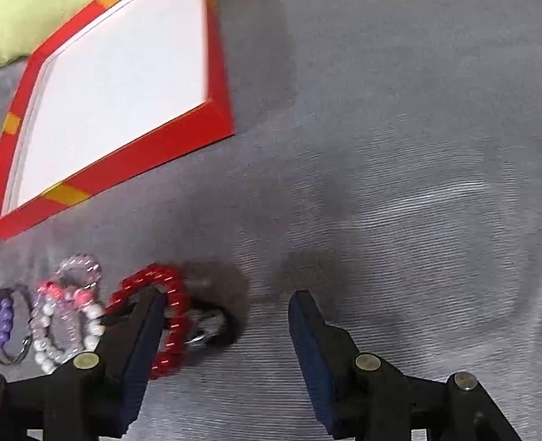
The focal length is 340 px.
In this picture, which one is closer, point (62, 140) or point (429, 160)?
point (429, 160)

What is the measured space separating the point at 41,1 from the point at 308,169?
39.5 cm

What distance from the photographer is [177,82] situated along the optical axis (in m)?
0.230

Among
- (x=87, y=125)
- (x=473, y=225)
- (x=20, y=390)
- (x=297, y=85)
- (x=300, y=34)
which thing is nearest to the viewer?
(x=20, y=390)

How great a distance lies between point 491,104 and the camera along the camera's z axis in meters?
0.154

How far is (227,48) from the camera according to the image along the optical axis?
0.240 metres

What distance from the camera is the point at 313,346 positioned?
0.300 ft

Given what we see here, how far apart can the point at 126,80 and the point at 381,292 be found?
0.853 ft

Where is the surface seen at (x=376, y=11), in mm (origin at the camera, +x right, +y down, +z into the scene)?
(84, -152, 210)

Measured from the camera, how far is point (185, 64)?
0.777 ft

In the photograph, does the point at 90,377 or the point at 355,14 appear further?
the point at 355,14

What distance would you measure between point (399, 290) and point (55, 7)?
0.454 metres

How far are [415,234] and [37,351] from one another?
0.235 m

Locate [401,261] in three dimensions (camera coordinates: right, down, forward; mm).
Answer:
(57, 18, 140)

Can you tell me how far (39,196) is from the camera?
205 mm

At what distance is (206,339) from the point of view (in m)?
0.145

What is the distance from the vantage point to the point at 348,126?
0.176 meters
